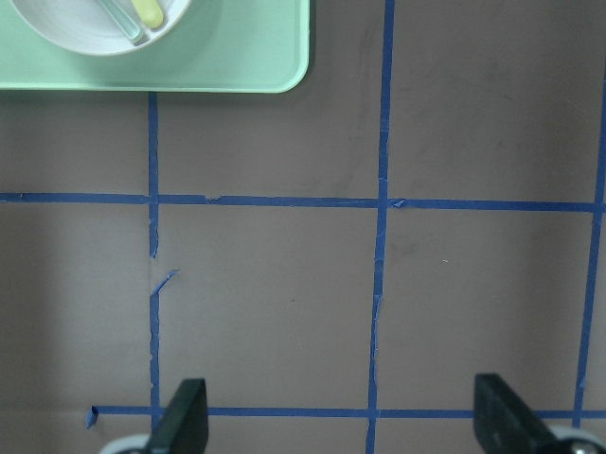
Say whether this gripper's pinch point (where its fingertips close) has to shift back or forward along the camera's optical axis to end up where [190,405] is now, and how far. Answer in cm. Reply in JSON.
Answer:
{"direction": "back", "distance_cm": 3.3}

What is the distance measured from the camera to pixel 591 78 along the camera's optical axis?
459mm

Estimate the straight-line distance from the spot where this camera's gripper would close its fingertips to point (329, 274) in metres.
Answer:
0.32

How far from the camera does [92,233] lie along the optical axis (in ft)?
1.53

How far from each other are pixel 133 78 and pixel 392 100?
26.7 centimetres

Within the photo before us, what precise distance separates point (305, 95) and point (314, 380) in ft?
1.02

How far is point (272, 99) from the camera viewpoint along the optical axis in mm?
455

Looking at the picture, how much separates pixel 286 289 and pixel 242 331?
0.07 metres

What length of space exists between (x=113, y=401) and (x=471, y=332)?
0.41 meters

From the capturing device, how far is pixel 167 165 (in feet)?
1.51

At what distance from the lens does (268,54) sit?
1.468 feet

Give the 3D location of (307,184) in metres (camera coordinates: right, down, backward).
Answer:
(0.003, -0.046, -0.466)

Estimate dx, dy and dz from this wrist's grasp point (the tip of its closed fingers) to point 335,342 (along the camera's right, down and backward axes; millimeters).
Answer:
(22, 68, -325)

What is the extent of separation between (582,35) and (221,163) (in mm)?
399

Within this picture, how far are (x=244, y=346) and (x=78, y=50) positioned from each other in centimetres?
34.2

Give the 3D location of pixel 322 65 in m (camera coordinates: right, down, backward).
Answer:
(0.019, -0.168, -0.453)

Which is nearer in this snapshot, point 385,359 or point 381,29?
point 381,29

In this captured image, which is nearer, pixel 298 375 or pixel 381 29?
pixel 381 29

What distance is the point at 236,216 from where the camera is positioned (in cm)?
46.8

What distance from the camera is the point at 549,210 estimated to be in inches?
18.66

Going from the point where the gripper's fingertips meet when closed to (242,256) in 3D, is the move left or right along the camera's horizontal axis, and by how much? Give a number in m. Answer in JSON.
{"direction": "left", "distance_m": 0.078}

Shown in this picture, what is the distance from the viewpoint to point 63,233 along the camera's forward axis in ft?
1.53

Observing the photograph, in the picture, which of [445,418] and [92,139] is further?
[445,418]

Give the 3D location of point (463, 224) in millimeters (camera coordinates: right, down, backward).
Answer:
(171, -4, -474)

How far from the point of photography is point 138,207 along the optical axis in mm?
465
